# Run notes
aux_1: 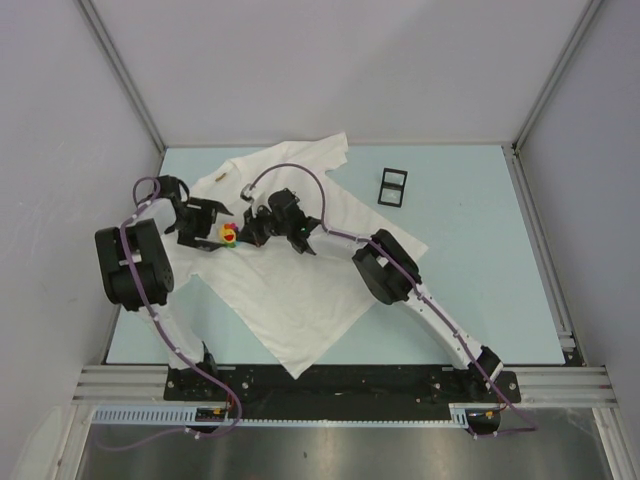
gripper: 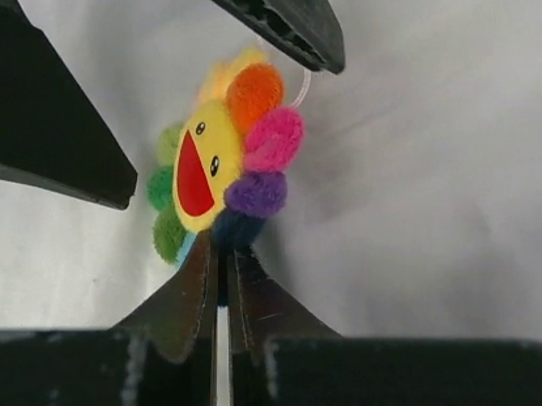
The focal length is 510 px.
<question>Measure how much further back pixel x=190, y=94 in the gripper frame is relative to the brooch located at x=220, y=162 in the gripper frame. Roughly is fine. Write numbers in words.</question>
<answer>Forty-four millimetres.</answer>
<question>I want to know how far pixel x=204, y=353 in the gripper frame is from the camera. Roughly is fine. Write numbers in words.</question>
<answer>Sixty-seven millimetres.</answer>
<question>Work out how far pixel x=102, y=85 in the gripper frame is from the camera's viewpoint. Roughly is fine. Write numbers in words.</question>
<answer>One hundred ninety-six millimetres.</answer>
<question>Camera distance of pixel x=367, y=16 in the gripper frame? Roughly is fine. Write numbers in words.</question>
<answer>One hundred sixty-eight millimetres.</answer>
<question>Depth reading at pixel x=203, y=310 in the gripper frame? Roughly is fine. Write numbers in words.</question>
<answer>Eighty-nine millimetres.</answer>
